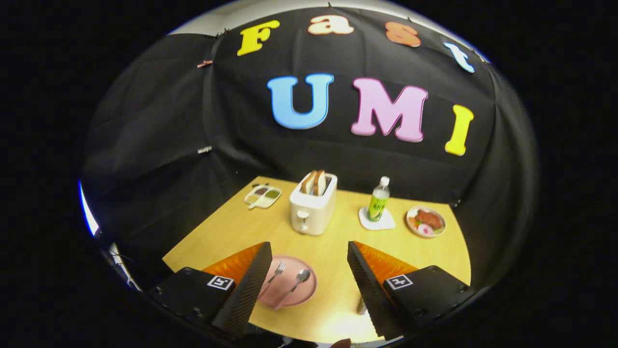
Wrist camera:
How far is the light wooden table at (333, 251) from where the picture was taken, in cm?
Its depth is about 45.7 cm.
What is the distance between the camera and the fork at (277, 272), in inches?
Approximately 14.5 in.
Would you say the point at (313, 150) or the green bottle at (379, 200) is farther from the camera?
I think the point at (313, 150).
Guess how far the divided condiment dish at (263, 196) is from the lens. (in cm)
Somewhere near 74.4 cm.
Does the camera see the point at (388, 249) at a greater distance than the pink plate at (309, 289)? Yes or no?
Yes
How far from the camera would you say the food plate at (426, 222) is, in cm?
It's 50.8 cm away.
